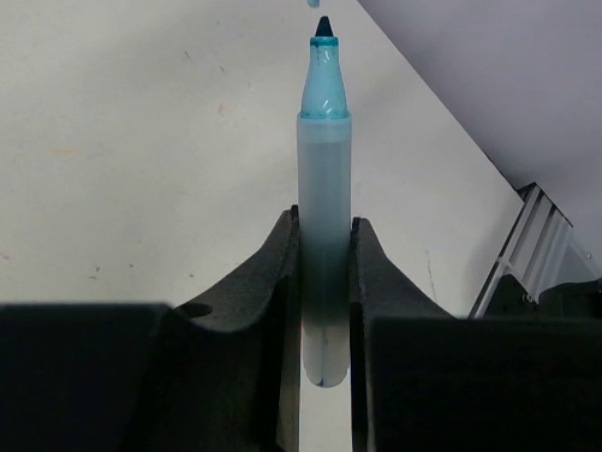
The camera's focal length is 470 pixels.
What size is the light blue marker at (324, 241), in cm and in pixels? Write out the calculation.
Real size ≈ 10.4 cm
Endpoints: (324, 17), (324, 386)
Size in the image = 386 − 17 = 369 px
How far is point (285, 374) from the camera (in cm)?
8.7
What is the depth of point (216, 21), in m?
0.496
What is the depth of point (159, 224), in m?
0.373
